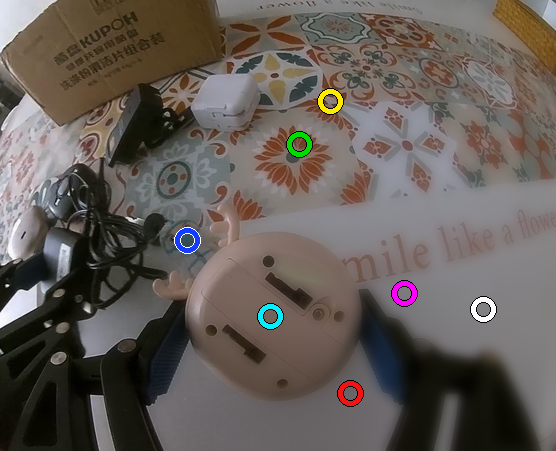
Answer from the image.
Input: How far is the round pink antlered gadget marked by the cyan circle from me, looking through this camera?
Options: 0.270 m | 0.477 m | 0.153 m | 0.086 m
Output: 0.086 m
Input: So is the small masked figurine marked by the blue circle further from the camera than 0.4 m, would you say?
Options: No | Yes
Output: No
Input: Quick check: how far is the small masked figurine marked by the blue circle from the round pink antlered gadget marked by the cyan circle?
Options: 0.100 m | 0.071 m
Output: 0.100 m
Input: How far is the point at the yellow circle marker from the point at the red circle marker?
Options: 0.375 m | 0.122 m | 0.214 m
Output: 0.214 m
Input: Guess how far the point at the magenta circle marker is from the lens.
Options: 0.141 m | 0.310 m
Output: 0.141 m
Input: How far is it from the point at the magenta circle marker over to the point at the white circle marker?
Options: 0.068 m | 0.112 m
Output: 0.068 m
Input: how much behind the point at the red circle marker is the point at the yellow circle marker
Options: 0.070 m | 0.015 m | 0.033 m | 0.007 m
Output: 0.070 m
